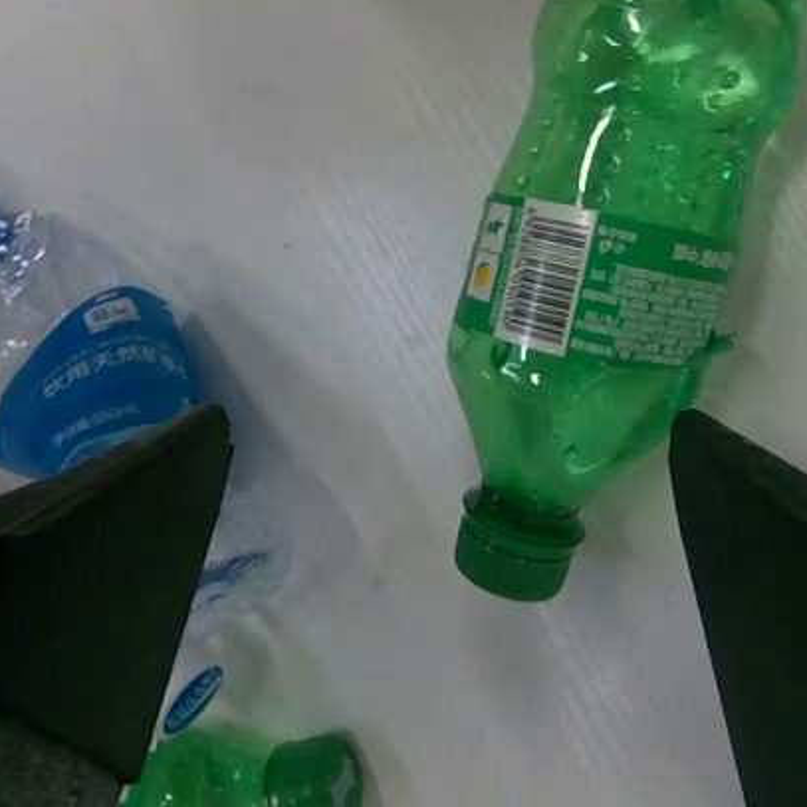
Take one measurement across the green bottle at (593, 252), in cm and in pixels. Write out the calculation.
Actual size ≈ 5.8 cm
Edge pixels: (480, 222), (729, 289)
Size in pixels = √((729 - 480)² + (289 - 222)²) = 258 px
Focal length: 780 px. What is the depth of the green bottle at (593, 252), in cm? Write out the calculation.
Distance from the camera = focal length × actual size / size in pixels = 780 × 5.8 / 258 = 17.5 cm
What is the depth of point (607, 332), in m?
0.16
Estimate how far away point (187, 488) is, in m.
0.13
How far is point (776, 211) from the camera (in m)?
0.20
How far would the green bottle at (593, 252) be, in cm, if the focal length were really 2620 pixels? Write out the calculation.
Distance from the camera = focal length × actual size / size in pixels = 2620 × 5.8 / 258 = 58.9 cm
